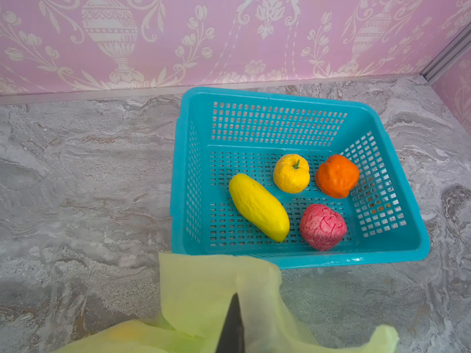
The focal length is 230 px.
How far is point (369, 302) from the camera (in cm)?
37.2
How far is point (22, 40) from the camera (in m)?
0.365
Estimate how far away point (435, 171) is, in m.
0.533
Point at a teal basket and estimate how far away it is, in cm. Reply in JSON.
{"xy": [274, 99], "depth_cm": 38.7}
